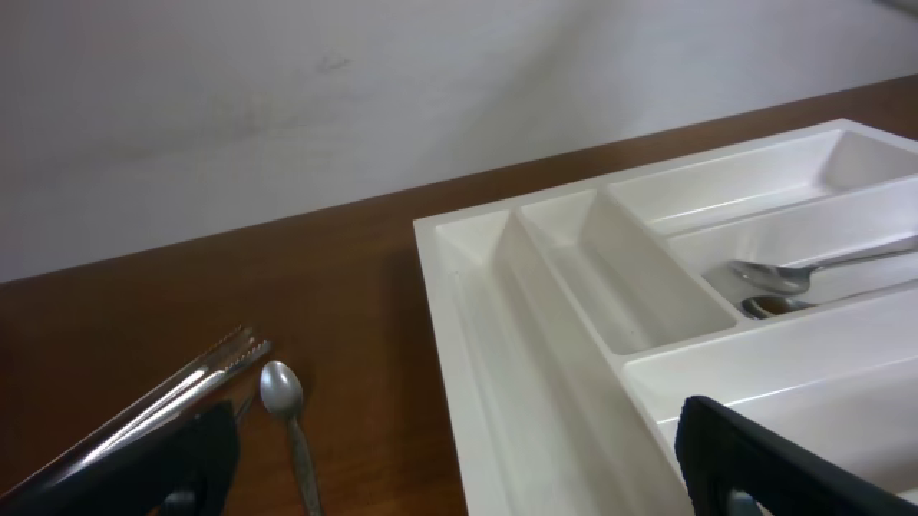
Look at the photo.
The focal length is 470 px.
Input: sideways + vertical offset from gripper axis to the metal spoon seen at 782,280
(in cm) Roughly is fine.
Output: Right 24 centimeters; down 9 centimeters.
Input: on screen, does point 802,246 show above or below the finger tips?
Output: Above.
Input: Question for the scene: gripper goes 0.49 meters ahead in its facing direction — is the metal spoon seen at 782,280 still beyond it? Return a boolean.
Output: False
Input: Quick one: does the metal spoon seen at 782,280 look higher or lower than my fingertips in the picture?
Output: Higher.
